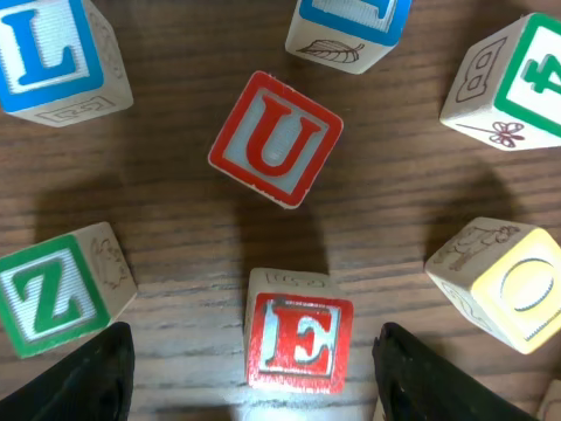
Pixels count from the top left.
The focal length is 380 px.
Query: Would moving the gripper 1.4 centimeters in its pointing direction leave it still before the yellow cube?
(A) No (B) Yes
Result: (B)
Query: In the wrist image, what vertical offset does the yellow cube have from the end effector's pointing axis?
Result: up: 0.6 centimeters
